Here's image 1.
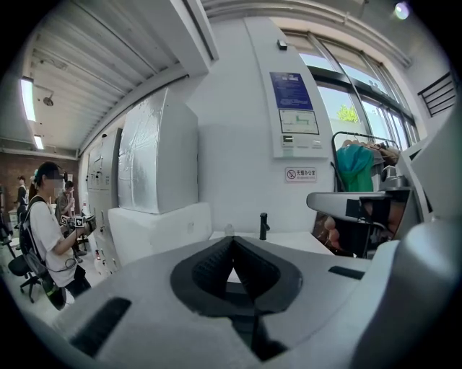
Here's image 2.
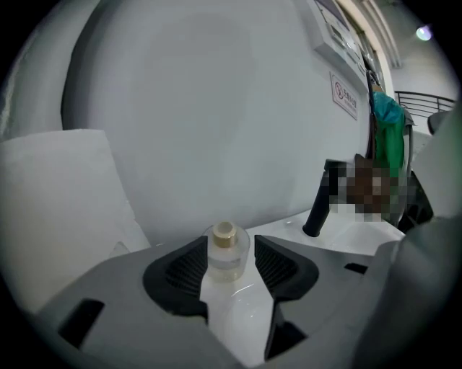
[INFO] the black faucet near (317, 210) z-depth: 0.195 m.
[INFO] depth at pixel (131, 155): 0.144 m.
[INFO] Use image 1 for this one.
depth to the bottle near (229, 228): 0.681 m.
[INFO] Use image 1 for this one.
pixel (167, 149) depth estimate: 0.493 m.
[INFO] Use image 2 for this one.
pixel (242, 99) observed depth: 0.167 m.
